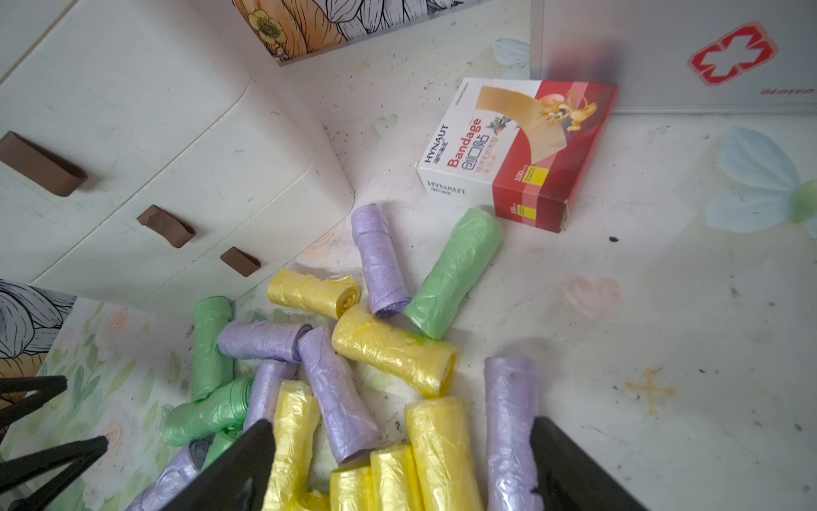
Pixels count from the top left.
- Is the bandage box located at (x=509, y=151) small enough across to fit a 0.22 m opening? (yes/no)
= Yes.
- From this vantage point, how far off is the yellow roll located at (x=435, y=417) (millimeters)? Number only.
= 202
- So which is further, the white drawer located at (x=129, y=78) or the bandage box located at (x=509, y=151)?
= bandage box
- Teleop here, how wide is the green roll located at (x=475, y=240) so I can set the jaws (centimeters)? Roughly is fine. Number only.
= 4
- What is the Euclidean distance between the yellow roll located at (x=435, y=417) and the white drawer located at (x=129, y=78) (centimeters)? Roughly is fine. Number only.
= 28
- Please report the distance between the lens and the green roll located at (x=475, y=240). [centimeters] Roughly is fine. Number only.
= 23
